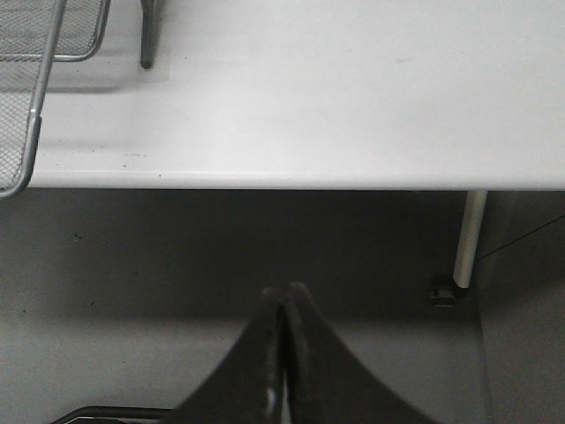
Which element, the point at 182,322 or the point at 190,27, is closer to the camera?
the point at 190,27

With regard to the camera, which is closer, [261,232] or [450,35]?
[450,35]

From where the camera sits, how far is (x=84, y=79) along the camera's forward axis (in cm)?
40.9

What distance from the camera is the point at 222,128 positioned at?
15.46 inches

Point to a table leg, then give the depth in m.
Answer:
[468, 233], 0.903 m

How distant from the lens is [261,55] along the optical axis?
41.9 cm

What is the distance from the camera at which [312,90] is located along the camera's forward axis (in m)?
0.41

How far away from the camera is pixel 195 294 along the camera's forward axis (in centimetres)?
112.7

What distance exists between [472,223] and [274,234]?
49.6 cm

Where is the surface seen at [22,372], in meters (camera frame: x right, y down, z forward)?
(-0.626, 0.415, 1.067)

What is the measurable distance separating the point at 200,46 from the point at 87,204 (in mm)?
920

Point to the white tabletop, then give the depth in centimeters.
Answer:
(353, 88), 40.6 centimeters

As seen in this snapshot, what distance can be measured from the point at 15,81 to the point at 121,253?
2.674ft

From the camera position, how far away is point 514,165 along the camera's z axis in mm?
380

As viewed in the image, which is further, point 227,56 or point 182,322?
point 182,322

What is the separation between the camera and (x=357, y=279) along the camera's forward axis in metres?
1.13

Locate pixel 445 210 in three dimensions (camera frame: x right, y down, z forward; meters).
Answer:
(0.446, 0.024, 1.175)

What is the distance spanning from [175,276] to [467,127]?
2.983ft

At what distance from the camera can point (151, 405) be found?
104.0 centimetres
